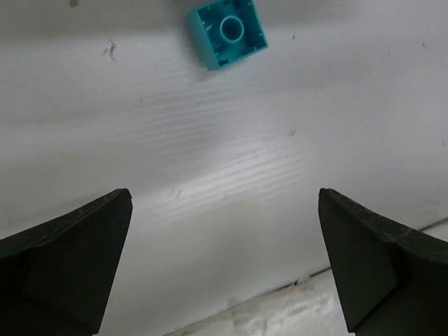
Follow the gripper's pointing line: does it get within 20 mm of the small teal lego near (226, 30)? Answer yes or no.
no
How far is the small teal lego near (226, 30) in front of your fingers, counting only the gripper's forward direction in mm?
Counting only the direction the gripper points, the small teal lego near (226, 30) is ahead of the jaw tips by 77 mm.
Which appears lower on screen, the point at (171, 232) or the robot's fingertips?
The point at (171, 232) is lower in the image.
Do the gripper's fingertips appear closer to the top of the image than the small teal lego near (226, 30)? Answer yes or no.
No.
